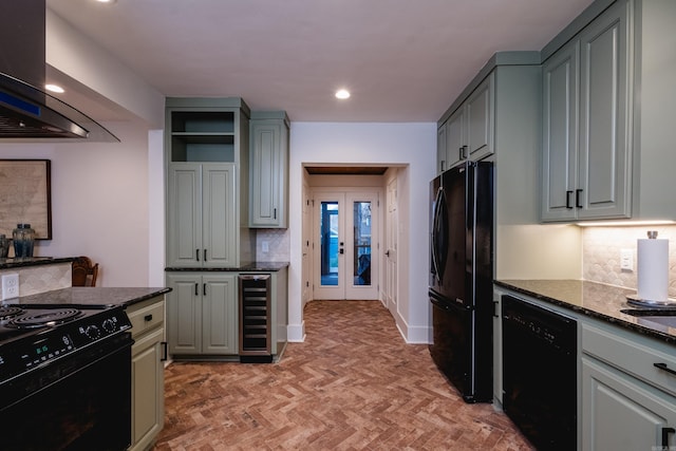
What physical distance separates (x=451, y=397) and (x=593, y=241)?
1.51 m

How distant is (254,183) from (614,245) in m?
3.10

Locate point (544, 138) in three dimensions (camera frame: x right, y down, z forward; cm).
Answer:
(142, -60, 230)

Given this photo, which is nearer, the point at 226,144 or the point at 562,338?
the point at 562,338

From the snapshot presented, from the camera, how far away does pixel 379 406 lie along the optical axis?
2430 mm

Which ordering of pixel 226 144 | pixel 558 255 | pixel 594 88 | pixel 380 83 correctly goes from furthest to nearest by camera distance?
pixel 226 144 > pixel 380 83 > pixel 558 255 > pixel 594 88

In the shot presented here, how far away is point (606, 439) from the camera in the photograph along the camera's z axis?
4.66ft

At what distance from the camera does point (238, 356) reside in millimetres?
3209

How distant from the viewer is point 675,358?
114cm

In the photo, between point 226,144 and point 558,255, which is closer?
point 558,255

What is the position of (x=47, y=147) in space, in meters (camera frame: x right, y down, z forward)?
(-3.53, -0.95, 4.05)

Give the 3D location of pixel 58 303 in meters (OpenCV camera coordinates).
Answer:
(-1.36, 0.38, 1.62)

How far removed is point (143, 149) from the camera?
4023mm

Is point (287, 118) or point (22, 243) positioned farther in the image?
point (287, 118)

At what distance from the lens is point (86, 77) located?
2186 mm

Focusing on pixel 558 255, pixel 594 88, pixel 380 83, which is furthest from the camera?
pixel 380 83

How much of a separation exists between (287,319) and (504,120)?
2.91 meters

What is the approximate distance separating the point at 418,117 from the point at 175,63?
241 centimetres

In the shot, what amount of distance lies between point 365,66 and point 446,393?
2.61m

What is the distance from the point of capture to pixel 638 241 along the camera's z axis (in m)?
1.65

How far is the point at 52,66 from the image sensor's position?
194cm

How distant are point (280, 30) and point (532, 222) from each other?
213cm

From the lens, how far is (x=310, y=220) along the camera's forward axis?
584 cm
